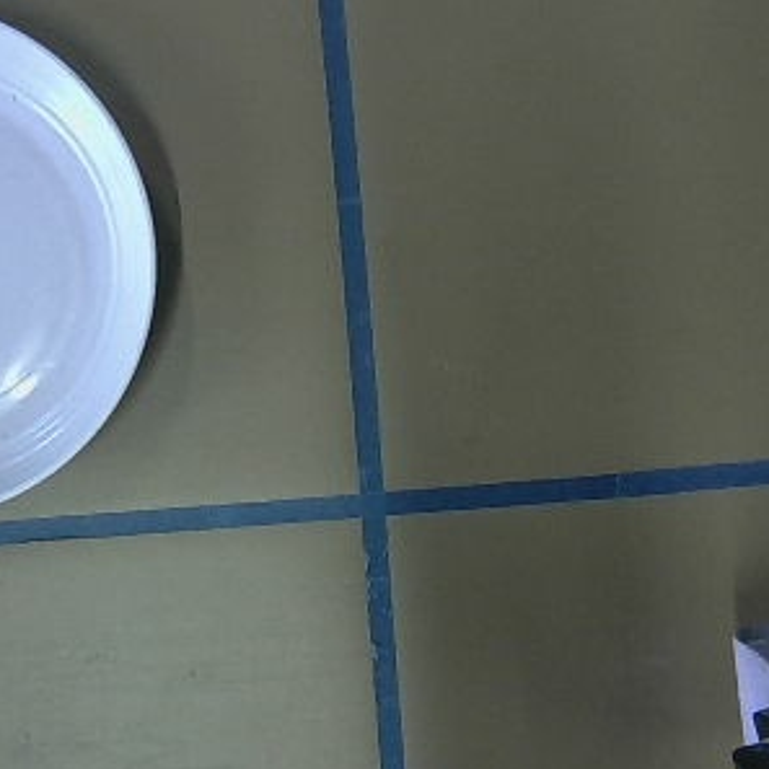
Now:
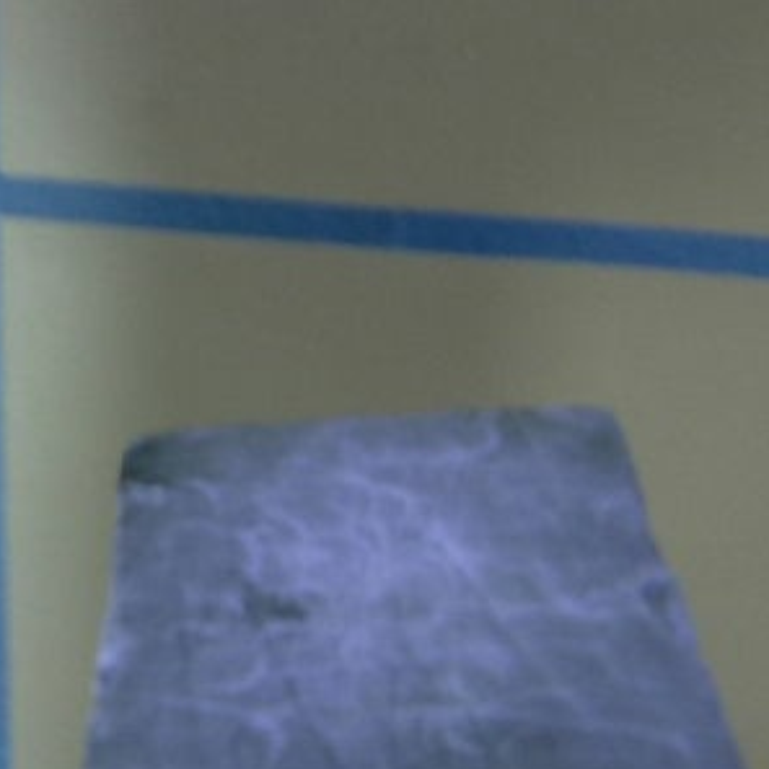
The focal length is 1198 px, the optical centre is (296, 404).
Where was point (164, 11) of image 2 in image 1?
[465, 386]
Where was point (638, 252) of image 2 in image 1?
[761, 475]
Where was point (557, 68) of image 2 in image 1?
[688, 380]
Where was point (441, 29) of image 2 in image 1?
[618, 370]
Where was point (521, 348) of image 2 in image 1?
[705, 545]
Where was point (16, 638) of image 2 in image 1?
out of view
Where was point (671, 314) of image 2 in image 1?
out of view
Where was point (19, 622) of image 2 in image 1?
out of view
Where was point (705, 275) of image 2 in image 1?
out of view
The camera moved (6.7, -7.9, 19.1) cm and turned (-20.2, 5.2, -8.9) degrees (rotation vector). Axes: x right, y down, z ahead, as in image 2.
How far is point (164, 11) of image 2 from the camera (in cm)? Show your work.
Match in image 1: (465, 386)
Lens distortion: small
Corrected for the turn = (465, 386) rotated by (20.2, -5.2, 8.9) degrees = (397, -33)
Shift in x = 397 − 164 = 233 px
Pixels from centre = 397 − 296 = 101 px
Depth = (focal length × move right − pixels from centre × move ahead) / shift = (1198 × 6.7 − 101 × 19.1) / 233 = (8026.6 − 1929.1) / 233 = 6097.5 / 233 = 26.2 cm
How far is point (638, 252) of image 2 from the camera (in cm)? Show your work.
Match in image 1: (761, 475)
Lens distortion: small
Corrected for the turn = (761, 475) rotated by (20.2, -5.2, 8.9) degrees = (668, 113)
Shift in y = 113 − 252 = -139 px
Pixels from centre = 113 − 404 = -291 px
Depth = (focal length × move down − pixels from centre × move ahead) / shift = (1198 × (-7.9) − (-291) × 19.1) / (-139) = (-9464.2 − (-5558.1)) / (-139) = -3906.1 / (-139) = 28.1 cm
